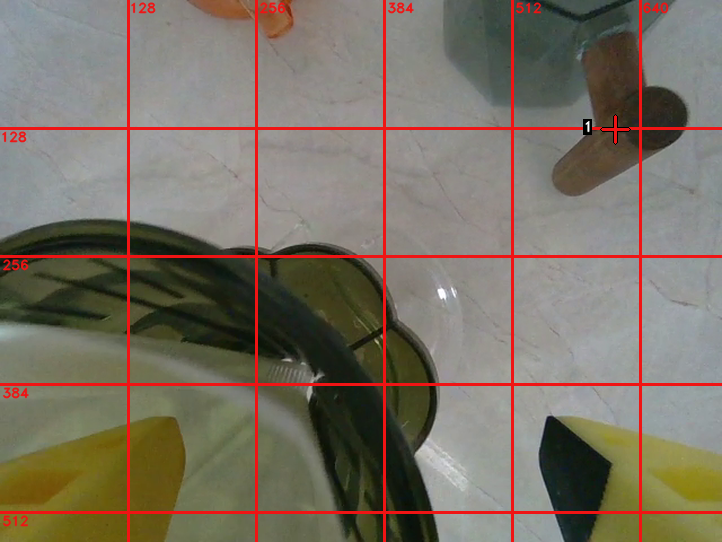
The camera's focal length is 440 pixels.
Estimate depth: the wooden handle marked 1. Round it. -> Close to 14cm.
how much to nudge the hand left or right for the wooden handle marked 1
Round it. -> It comes to 8cm to the right.
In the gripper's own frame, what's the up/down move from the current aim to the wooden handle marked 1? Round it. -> 5cm up in the wrist view.
